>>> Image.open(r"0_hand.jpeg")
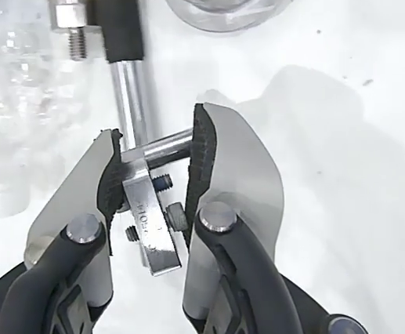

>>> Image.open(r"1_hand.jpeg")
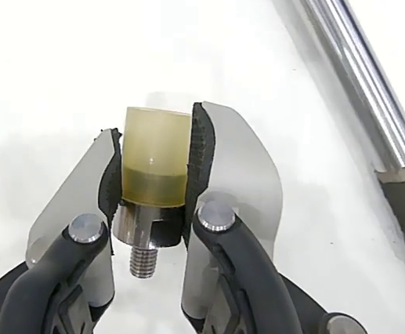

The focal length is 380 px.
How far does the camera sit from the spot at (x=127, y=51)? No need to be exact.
approximately 14 cm
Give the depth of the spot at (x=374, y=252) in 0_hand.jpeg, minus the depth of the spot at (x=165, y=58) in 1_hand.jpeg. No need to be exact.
2 cm
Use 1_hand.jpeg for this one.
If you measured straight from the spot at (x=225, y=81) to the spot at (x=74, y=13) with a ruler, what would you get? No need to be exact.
approximately 6 cm
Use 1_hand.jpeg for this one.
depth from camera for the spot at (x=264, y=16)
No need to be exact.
approximately 13 cm
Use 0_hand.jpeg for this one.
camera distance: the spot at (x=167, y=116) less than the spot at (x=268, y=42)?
no
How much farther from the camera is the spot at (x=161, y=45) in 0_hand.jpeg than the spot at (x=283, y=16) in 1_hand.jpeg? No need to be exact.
4 cm
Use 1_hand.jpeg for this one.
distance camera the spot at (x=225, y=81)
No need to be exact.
approximately 13 cm
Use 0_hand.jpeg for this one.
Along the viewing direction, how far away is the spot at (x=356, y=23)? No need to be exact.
approximately 14 cm
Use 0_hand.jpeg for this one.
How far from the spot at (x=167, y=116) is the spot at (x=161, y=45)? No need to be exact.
approximately 3 cm
